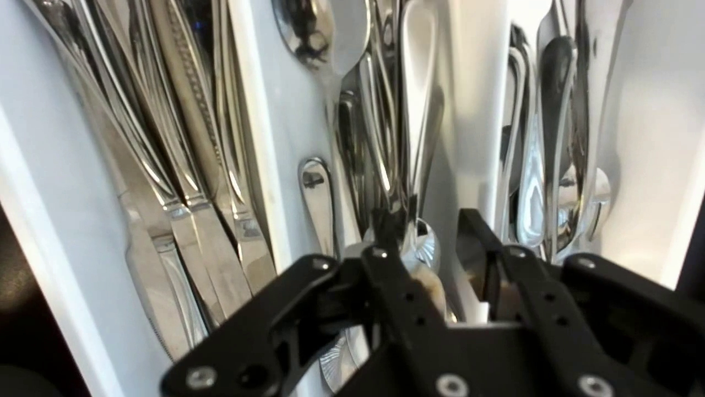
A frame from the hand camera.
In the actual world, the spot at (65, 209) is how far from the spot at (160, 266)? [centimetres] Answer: 5.4
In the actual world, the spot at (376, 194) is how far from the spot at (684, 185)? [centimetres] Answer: 13.8
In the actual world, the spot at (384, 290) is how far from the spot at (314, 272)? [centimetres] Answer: 2.4
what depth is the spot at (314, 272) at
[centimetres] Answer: 11.5
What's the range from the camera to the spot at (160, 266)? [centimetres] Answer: 20.2
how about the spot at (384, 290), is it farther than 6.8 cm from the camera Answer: yes
